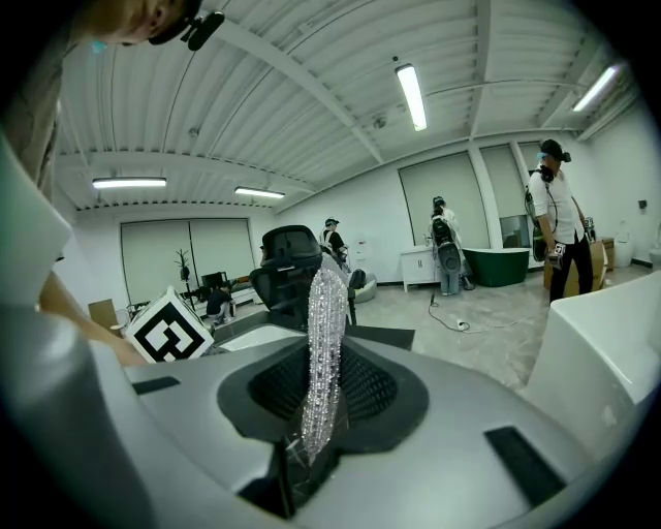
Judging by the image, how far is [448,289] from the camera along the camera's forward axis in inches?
83.03

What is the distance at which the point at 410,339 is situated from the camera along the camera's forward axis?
357mm

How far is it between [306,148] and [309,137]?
0.867 feet

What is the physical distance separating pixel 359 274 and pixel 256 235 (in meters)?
3.19

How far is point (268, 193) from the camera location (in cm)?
300.3

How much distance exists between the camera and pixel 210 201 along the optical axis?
3.28 meters

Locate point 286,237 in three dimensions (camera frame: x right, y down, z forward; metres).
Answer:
(-0.215, -0.119, 0.778)

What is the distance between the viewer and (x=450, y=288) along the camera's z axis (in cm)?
207.8

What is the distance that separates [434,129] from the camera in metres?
1.98

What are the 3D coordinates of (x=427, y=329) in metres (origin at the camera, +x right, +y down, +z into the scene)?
(1.080, 0.756, 1.463)

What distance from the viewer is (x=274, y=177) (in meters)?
2.87

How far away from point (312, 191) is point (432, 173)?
109.70 inches

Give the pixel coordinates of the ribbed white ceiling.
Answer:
(309, 114)

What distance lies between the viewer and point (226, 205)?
3.70 meters

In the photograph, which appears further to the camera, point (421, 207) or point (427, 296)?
point (421, 207)

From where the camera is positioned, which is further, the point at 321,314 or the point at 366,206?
the point at 366,206

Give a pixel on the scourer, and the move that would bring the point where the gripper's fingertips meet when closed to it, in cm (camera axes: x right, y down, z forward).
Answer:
[327, 311], offset (0.7, -2.3, -1.7)

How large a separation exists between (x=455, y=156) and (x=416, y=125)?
151.4 centimetres

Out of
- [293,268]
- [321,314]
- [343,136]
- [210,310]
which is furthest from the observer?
[210,310]
